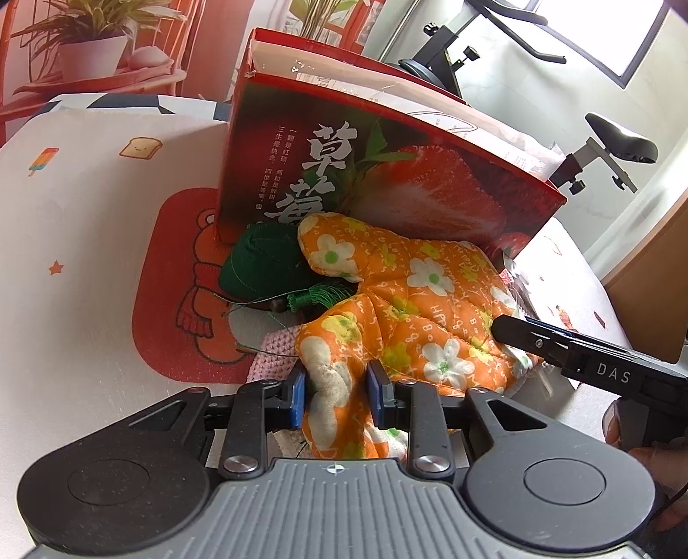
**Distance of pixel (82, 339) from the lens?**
~14.6cm

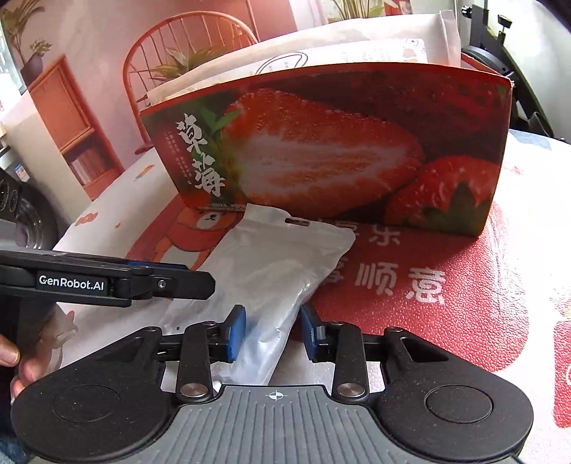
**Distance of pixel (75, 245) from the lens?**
~35.0cm

